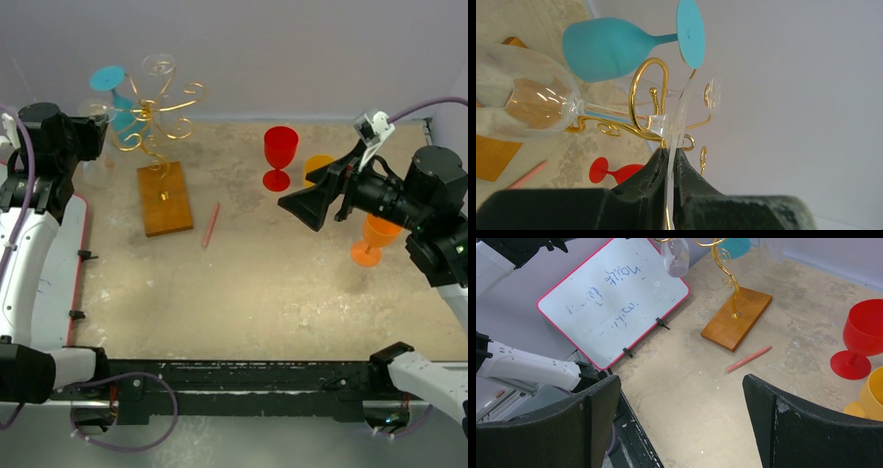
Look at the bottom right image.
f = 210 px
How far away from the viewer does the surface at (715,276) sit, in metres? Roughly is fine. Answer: 0.78 m
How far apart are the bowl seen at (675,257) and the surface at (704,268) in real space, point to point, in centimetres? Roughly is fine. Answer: 37 cm
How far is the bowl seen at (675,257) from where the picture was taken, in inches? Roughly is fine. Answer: 19 in
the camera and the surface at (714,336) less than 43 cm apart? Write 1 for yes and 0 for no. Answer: 0
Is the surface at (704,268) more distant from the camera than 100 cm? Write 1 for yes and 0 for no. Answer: 0
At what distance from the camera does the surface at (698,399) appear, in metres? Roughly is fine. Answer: 0.56 m
